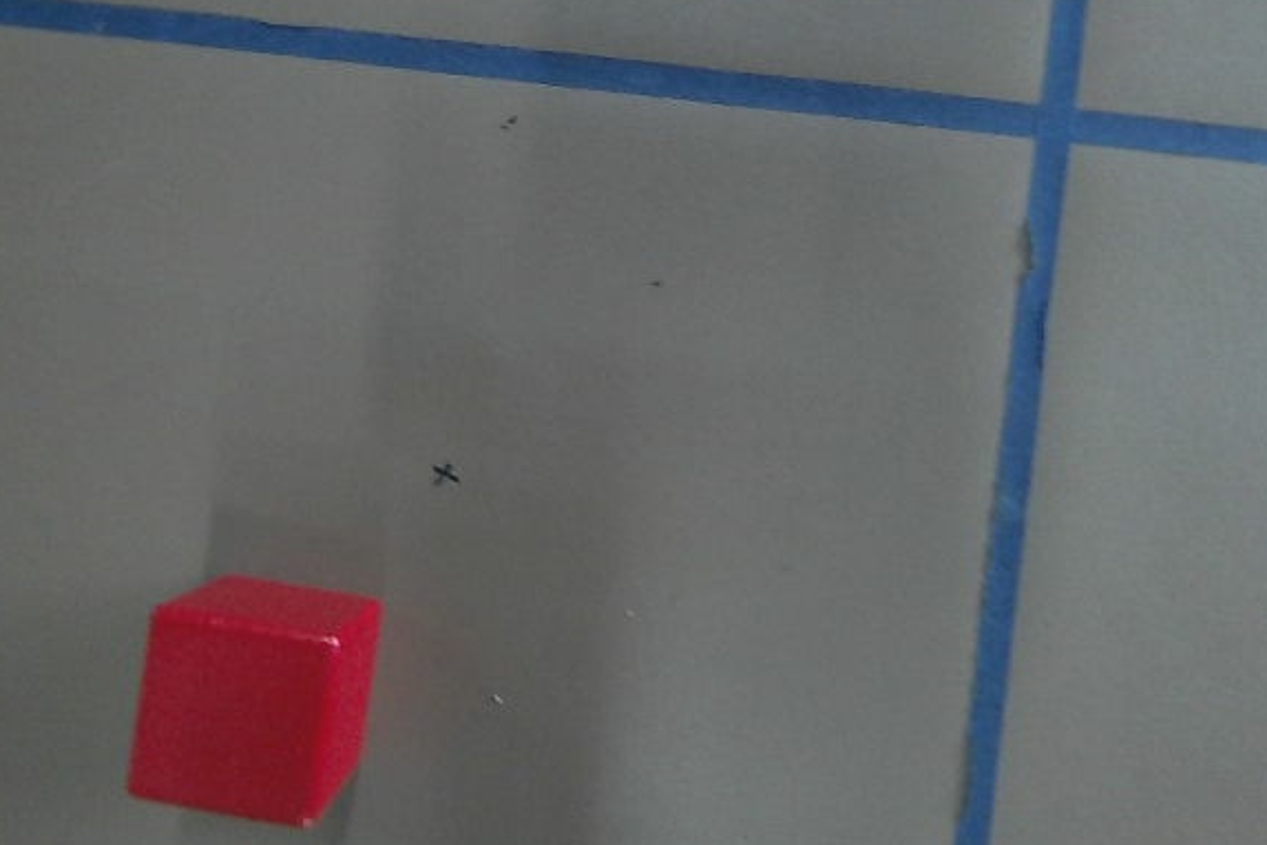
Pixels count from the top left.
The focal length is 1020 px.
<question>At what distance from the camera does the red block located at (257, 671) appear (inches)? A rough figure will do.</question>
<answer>Around 10 inches.</answer>
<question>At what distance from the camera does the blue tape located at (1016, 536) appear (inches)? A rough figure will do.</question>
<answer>Around 12 inches.</answer>
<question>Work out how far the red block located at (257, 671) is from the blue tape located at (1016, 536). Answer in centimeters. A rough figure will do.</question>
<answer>22 centimeters</answer>
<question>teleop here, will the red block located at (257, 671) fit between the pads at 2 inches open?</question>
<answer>No</answer>
